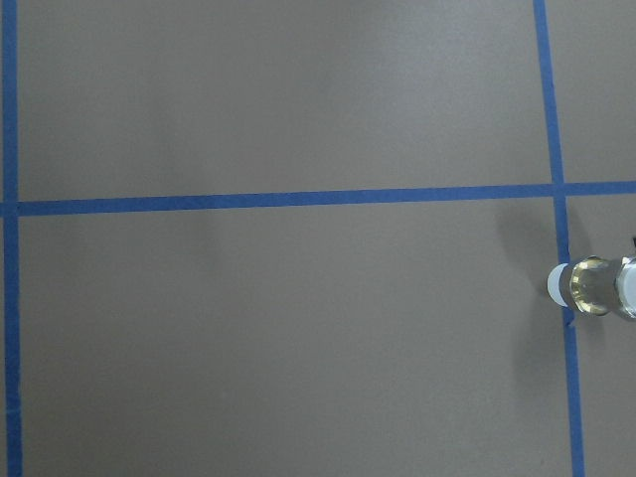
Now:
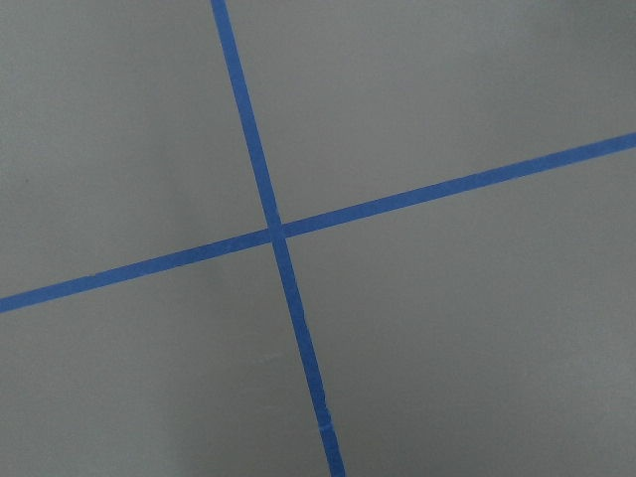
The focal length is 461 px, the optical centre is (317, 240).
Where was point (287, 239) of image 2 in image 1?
[19, 218]
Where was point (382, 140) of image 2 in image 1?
[141, 143]
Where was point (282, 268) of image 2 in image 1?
[11, 246]
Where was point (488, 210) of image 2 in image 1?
[228, 231]
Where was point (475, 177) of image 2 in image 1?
[223, 198]
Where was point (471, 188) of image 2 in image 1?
[217, 207]
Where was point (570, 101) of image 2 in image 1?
[326, 149]
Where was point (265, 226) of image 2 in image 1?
[2, 199]
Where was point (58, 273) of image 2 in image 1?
out of view
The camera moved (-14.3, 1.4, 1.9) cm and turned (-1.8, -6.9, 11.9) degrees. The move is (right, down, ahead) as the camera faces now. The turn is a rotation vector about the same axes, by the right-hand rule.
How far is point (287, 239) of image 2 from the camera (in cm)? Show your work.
Match in image 1: (19, 218)
Lens distortion: small
Corrected for the turn = (19, 218) rotated by (1.8, 6.9, -11.9) degrees = (92, 258)
Parallax in x = 92 − 287 = -195 px
Pixels from centre = 92 − 317 = -225 px
Depth = (focal length × move right − pixels from centre × move ahead) / parallax = (461 × (-14.3) − (-225) × 1.9) / (-195) = (-6592.3 − (-427.5)) / (-195) = -6164.8 / (-195) = 31.6 cm
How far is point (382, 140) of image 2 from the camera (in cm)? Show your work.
Match in image 1: (141, 143)
Lens distortion: small
Corrected for the turn = (141, 143) rotated by (1.8, 6.9, -11.9) degrees = (184, 164)
Parallax in x = 184 − 382 = -198 px
Pixels from centre = 184 − 317 = -133 px
Depth = (focal length × move right − pixels from centre × move ahead) / parallax = (461 × (-14.3) − (-133) × 1.9) / (-198) = (-6592.3 − (-252.7)) / (-198) = -6339.6 / (-198) = 32.0 cm
